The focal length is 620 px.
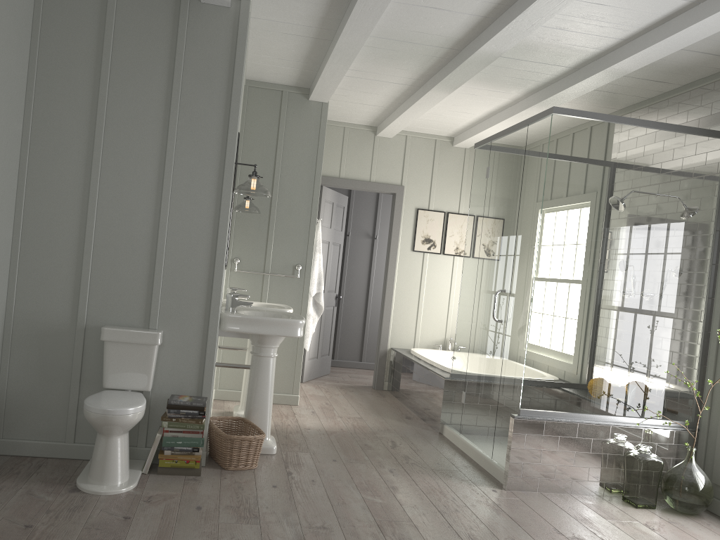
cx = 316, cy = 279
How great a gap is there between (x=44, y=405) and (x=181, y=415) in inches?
31.5

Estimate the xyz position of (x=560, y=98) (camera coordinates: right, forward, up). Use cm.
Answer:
(183, 465, 136)

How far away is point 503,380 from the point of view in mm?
4097

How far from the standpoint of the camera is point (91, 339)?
11.7ft

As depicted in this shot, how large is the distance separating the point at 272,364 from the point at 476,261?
70.5 inches

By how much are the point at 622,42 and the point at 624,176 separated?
2.64ft

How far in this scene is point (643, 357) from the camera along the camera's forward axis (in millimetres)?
3932

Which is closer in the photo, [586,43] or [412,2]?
[412,2]

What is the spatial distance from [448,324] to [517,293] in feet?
9.07

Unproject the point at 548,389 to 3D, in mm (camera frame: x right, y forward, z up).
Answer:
(1435, 3853, -683)

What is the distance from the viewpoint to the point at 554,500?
3.70 m

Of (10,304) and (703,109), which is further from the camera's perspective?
(703,109)

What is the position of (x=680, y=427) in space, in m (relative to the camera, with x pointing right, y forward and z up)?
(2.31, 3.94, -0.94)

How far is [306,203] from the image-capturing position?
5470 millimetres

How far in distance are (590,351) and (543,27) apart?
198cm

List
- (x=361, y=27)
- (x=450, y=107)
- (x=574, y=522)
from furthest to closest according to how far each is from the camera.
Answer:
1. (x=450, y=107)
2. (x=361, y=27)
3. (x=574, y=522)

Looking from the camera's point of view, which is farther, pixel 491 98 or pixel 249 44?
pixel 491 98

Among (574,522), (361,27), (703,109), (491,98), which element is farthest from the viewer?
(491,98)

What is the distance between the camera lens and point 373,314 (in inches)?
314

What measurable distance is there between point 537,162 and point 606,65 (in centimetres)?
78

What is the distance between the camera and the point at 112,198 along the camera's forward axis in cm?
355

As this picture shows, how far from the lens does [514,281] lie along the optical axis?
4.08 meters

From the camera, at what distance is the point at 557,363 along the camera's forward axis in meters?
3.86
